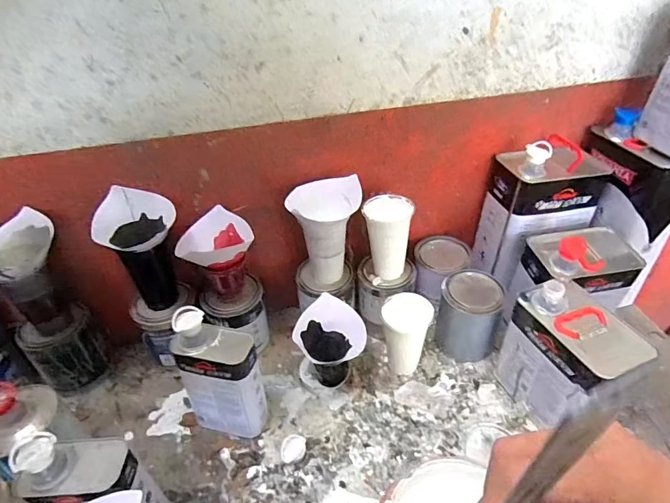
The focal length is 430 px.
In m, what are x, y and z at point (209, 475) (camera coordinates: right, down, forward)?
(-0.189, 0.336, 0.640)

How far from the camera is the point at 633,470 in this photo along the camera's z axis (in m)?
0.187

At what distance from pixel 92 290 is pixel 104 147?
27.0cm

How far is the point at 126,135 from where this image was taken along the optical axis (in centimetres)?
60.2

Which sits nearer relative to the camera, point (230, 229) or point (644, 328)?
point (230, 229)

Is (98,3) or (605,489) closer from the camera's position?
(605,489)

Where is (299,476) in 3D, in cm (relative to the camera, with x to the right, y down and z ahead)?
(-5.3, 33.4, 63.1)

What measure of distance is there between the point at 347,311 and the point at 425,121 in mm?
341

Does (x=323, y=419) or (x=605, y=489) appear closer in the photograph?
(x=605, y=489)

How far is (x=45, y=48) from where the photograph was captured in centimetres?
51.9

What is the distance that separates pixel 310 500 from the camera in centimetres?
60.2

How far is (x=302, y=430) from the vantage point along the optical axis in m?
0.681

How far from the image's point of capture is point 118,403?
74.6cm

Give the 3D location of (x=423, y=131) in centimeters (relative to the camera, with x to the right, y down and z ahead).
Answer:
(14.8, -20.0, 70.9)

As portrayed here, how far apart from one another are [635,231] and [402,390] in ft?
1.620

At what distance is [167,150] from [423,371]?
56.3 cm

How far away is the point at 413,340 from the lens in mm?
701

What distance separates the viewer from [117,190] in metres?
0.645

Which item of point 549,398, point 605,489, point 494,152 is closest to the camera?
point 605,489

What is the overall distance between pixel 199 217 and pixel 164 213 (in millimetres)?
56

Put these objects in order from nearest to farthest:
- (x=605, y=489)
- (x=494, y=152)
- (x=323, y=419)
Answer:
(x=605, y=489) → (x=323, y=419) → (x=494, y=152)

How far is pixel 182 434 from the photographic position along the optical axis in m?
0.692

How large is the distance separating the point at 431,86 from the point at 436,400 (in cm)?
51.1
